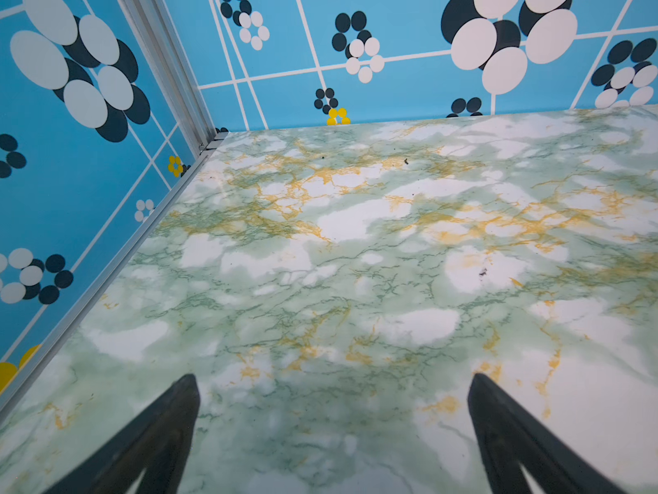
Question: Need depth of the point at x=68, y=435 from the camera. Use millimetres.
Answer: 181 millimetres

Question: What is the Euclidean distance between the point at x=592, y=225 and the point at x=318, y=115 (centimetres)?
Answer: 36.9 centimetres

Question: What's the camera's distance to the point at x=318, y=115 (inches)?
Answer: 17.4 inches

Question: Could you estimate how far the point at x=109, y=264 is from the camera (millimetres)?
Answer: 343 millimetres

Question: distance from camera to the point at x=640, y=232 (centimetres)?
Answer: 21.4 centimetres

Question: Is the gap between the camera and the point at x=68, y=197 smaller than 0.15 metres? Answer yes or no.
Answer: no

